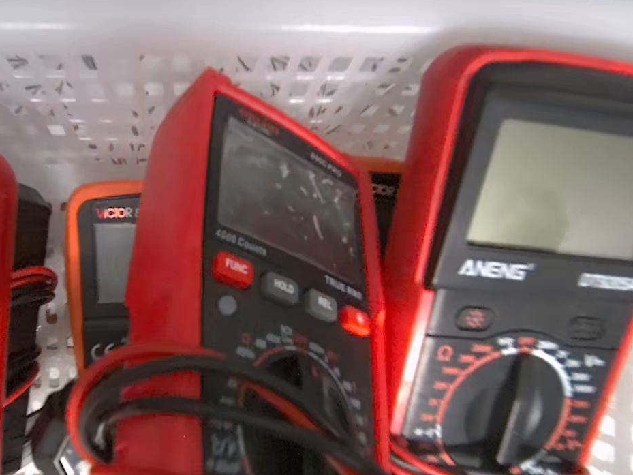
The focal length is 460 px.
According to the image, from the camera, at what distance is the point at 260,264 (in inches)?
4.98

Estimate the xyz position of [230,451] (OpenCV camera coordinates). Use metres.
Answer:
(-0.019, 0.044, 0.097)

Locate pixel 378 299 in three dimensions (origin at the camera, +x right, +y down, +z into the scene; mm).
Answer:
(19, 20, 165)

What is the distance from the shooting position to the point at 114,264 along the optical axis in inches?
6.95

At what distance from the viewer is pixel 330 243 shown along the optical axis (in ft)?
0.502

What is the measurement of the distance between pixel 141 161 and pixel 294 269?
101mm

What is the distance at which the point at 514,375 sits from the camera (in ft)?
0.574

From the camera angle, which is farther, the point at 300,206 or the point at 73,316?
the point at 73,316

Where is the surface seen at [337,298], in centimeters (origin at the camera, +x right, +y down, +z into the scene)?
(0.5, 1.8, 14.7)

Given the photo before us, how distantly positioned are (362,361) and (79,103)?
126mm

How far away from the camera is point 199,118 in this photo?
0.425 ft

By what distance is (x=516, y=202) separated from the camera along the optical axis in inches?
6.28

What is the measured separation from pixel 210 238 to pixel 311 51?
67mm

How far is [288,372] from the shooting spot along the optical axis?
0.121m

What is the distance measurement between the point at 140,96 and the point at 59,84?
2.7 centimetres

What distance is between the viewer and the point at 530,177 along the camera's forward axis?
15.9cm

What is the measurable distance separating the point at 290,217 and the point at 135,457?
0.078m

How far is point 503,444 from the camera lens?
176mm

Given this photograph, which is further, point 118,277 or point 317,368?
point 118,277

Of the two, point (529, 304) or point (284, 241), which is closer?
point (284, 241)

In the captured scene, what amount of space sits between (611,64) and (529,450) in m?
0.122
